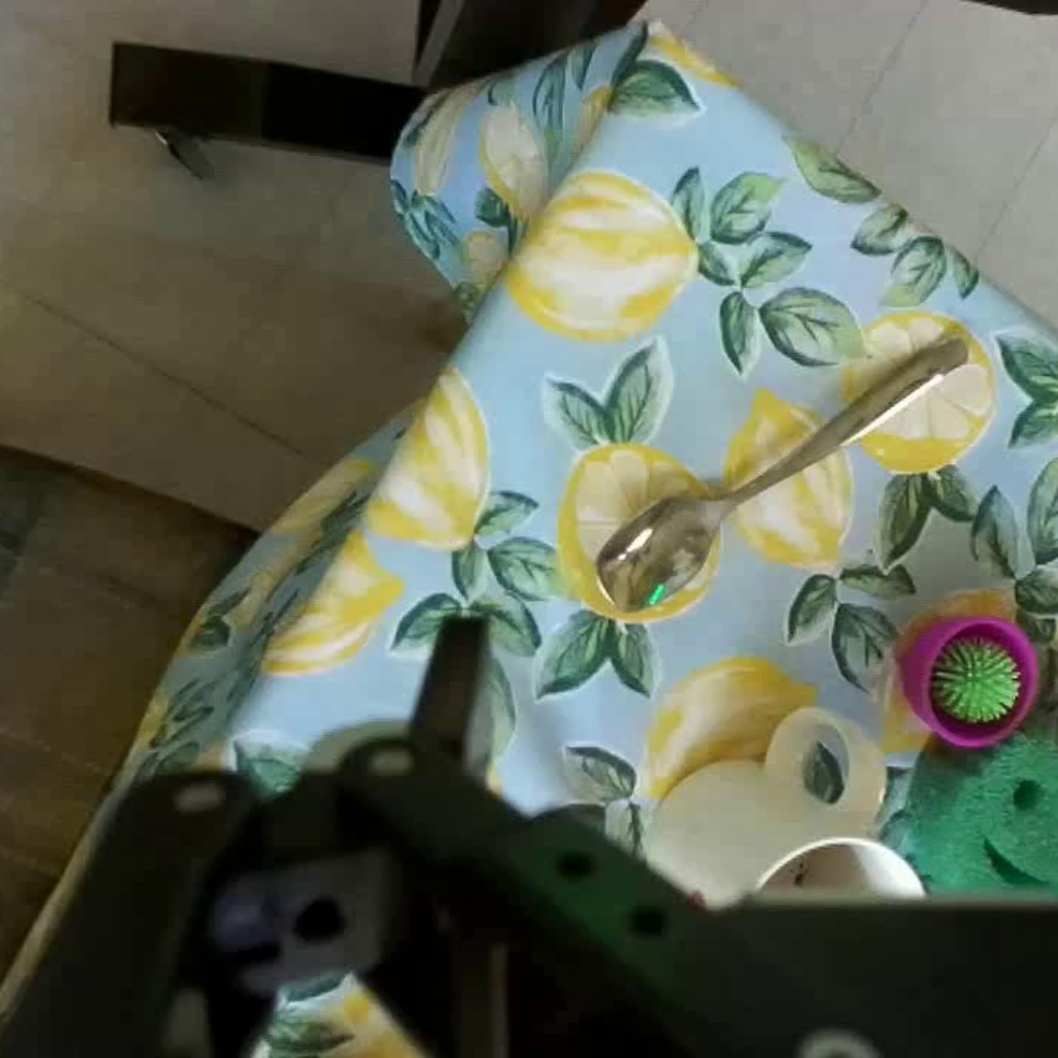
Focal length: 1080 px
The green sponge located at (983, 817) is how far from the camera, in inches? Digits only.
18.9
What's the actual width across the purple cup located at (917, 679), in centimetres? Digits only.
6.4
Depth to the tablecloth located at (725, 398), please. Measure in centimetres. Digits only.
47.2
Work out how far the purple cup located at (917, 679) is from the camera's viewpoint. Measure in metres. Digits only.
0.482
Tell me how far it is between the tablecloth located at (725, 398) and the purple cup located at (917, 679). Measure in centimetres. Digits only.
15.2
